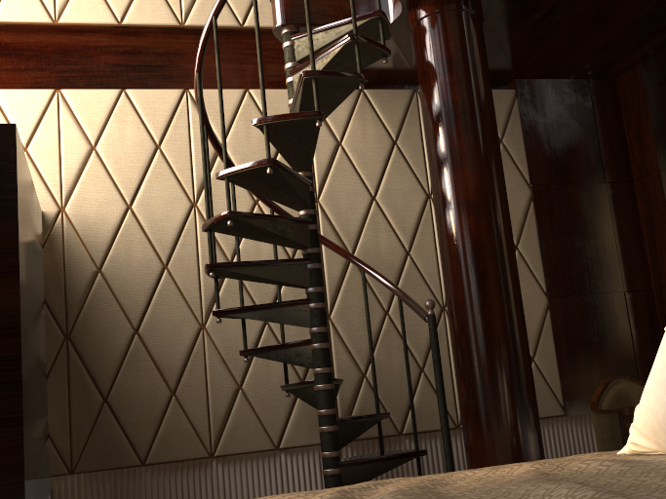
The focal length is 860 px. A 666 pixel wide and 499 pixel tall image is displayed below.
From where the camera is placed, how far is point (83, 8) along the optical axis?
165 inches

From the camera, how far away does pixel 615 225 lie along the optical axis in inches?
185

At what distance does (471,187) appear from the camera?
3.49 m

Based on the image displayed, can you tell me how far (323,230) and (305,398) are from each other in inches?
36.7

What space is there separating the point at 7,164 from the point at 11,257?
31 cm

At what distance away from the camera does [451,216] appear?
3.51m

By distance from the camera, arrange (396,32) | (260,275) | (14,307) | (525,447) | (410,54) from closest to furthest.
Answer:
1. (14,307)
2. (525,447)
3. (260,275)
4. (396,32)
5. (410,54)

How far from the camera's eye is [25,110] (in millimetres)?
4033

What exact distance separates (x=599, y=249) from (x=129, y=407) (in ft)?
8.39

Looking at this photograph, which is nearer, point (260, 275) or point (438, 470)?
point (260, 275)

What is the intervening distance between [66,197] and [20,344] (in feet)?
4.77

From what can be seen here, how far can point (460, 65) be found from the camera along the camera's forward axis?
358 cm

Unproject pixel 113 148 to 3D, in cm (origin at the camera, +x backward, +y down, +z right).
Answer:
(-410, -48, -104)

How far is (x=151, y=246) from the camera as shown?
160 inches

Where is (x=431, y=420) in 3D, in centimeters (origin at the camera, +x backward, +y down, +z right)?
(-423, 83, 48)

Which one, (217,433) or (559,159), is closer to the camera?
(217,433)

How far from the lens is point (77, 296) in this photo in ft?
12.9

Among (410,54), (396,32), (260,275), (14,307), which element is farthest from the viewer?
(410,54)

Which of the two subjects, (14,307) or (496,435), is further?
(496,435)

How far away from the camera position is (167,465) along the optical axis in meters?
3.91

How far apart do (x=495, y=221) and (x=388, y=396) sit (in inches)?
45.7

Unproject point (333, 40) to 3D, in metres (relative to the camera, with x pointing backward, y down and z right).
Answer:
(-3.72, -0.91, 0.00)

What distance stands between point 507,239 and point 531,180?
4.05 feet
